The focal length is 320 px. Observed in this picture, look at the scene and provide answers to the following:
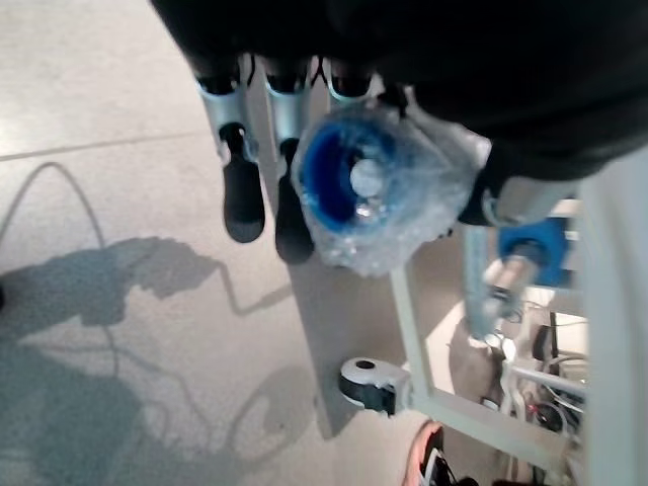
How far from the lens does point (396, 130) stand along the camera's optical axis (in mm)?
111

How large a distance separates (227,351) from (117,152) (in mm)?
346

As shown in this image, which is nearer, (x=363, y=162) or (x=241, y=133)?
(x=363, y=162)

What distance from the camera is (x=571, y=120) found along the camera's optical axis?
0.059 metres

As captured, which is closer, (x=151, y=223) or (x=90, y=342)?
(x=90, y=342)

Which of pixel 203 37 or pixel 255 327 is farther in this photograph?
pixel 255 327

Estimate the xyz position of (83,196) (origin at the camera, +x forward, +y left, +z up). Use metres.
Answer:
(0.426, 0.329, 0.085)

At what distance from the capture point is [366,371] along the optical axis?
695 millimetres

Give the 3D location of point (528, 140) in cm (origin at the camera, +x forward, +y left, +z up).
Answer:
(6.5, -4.0, 2.5)

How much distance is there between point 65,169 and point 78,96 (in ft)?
0.338

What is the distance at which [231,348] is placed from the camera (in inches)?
21.60

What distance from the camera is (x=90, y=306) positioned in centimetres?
42.4

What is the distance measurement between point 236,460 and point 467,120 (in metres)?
0.628

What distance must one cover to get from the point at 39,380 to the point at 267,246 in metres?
0.362

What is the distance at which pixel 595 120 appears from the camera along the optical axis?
0.190ft

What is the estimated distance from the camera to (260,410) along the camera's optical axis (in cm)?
58.0

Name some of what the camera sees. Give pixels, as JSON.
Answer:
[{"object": "caster", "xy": [369, 383]}]

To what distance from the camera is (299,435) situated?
2.073 feet
